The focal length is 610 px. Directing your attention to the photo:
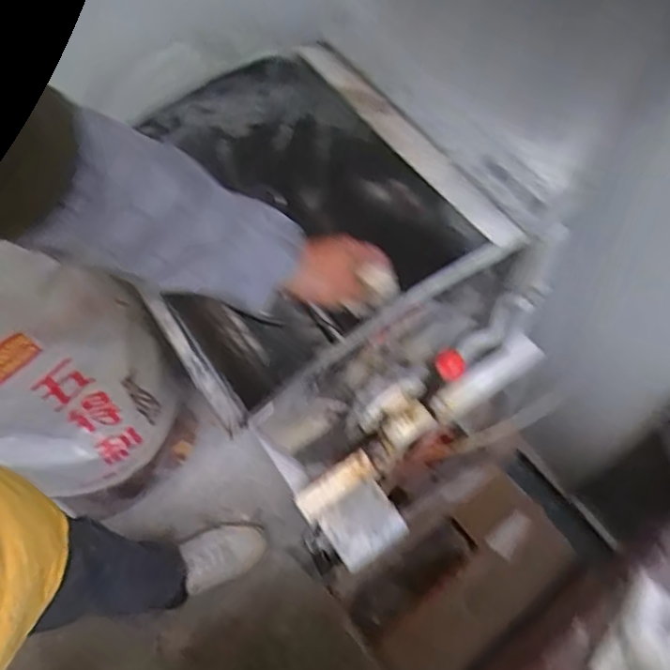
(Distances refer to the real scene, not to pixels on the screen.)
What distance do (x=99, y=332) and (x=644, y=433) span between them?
2.634 feet

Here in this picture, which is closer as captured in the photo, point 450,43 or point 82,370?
point 450,43

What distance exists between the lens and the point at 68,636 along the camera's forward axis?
111.2 centimetres

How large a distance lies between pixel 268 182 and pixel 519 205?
14.33 inches

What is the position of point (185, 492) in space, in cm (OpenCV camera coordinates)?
(-31.3, 32.8, 127.4)

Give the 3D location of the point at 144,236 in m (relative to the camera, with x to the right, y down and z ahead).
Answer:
(-0.155, -0.080, 0.496)

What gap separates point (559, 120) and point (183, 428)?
885 mm

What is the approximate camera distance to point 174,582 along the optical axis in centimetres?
103.5

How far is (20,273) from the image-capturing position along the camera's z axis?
30.06 inches

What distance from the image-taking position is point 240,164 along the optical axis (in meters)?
0.81

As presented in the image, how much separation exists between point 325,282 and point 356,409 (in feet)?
0.69

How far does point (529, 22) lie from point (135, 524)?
3.751 ft

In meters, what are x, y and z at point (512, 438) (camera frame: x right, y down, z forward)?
(0.355, 0.207, 1.219)

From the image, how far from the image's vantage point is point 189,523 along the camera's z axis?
1242 millimetres

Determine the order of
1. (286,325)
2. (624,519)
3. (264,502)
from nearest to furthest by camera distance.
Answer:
(286,325) → (624,519) → (264,502)

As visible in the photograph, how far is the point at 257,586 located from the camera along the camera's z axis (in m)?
1.16

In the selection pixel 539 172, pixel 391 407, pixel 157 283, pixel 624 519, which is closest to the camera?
pixel 157 283

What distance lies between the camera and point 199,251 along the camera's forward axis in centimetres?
52.4

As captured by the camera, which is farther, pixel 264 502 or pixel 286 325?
pixel 264 502

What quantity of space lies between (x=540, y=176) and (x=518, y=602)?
64.3cm

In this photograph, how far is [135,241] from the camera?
1.620 ft

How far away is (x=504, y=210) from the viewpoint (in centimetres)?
62.5

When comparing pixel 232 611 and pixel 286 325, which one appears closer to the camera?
pixel 286 325
